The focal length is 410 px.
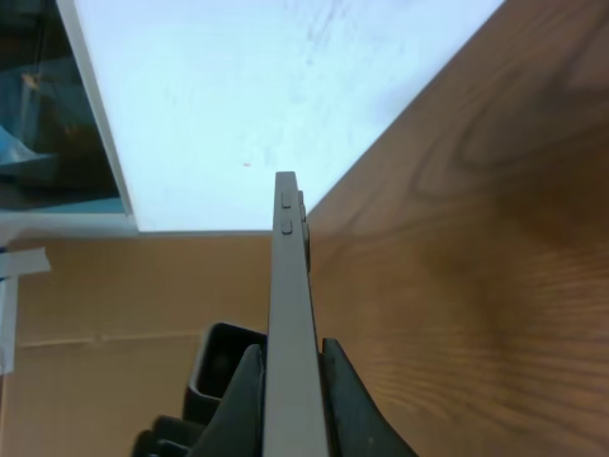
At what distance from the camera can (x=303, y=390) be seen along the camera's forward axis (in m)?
0.074

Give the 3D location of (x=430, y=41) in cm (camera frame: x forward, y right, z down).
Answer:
(39.4, 11.9, -17.7)

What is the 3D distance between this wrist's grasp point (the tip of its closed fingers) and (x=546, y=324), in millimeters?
298

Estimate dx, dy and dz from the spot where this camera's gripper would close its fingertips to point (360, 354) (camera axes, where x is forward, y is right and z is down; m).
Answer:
(0.531, 0.090, 0.155)

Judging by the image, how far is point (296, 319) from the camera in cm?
9.0

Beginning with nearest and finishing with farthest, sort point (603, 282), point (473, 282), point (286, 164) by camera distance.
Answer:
point (603, 282)
point (473, 282)
point (286, 164)

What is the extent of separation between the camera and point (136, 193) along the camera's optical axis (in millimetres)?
687

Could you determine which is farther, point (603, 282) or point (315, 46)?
point (315, 46)

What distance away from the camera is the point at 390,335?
1.782ft

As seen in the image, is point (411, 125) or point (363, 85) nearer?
point (363, 85)

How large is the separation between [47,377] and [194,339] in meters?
0.282

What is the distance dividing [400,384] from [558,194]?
0.309 m

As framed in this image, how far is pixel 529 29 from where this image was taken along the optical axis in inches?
13.16

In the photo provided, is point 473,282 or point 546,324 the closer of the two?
point 546,324

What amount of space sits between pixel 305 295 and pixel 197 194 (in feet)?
2.122

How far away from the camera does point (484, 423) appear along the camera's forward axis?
1.255 feet

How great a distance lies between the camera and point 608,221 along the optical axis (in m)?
0.278

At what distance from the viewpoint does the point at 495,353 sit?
371 millimetres

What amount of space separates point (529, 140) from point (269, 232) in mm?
676

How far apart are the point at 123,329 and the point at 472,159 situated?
2.365 ft

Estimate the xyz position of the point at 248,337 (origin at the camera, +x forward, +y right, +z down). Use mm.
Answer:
(232, -32, 61)

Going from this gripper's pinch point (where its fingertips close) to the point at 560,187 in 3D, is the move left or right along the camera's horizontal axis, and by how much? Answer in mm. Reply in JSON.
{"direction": "right", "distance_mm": 192}

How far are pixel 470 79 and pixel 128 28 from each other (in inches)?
12.40

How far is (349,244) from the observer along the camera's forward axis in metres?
0.665

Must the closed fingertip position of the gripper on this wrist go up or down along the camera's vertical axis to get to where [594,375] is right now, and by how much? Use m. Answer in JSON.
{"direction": "down", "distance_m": 0.064}

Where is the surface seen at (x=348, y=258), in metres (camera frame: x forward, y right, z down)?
(0.671, 0.069, 0.048)

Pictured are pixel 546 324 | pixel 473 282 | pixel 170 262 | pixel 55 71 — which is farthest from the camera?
pixel 170 262
